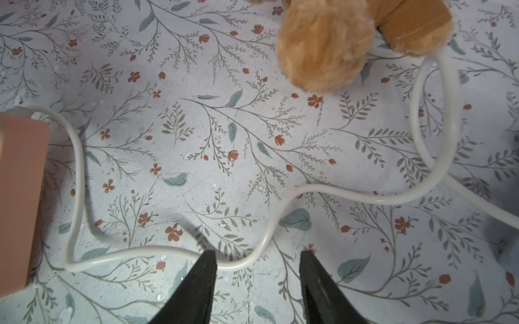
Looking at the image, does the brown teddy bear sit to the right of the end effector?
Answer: yes
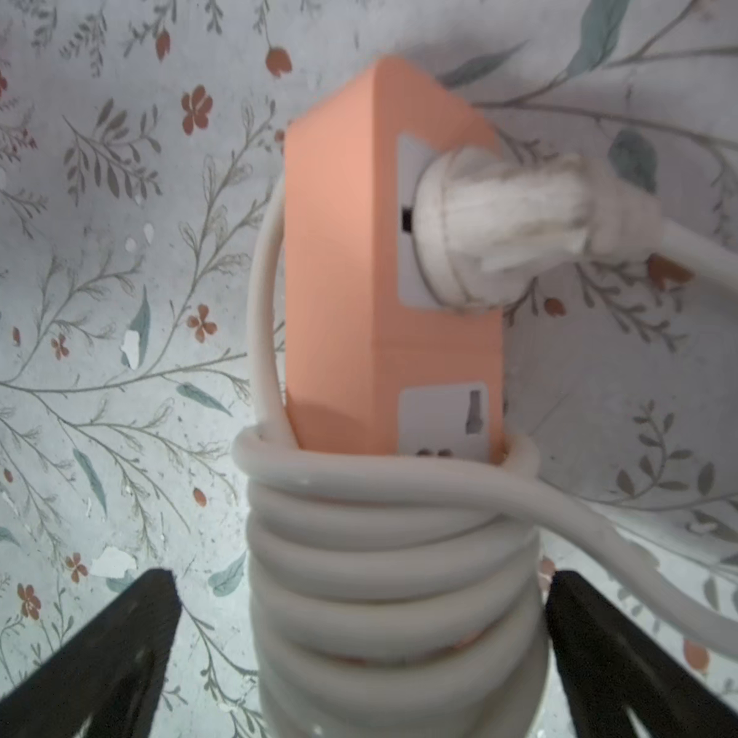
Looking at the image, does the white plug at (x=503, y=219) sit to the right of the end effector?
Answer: yes
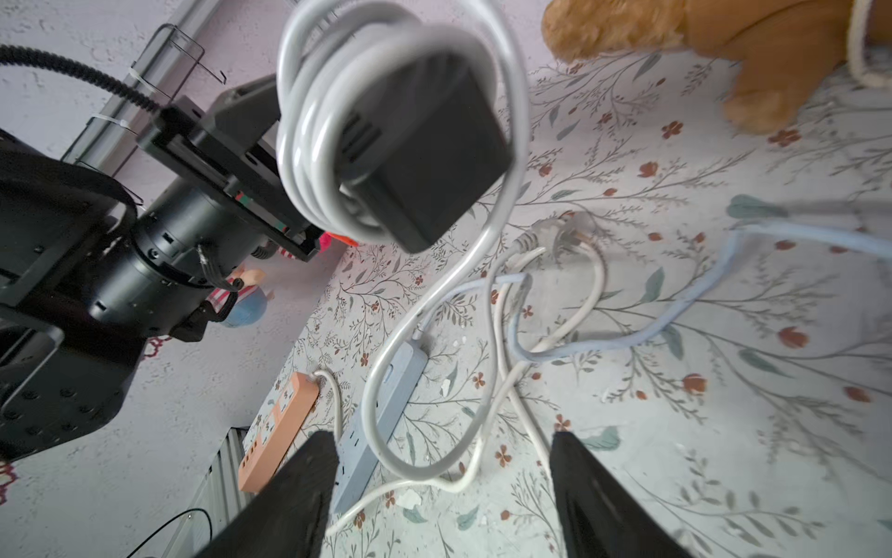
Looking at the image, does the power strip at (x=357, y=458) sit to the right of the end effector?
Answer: no
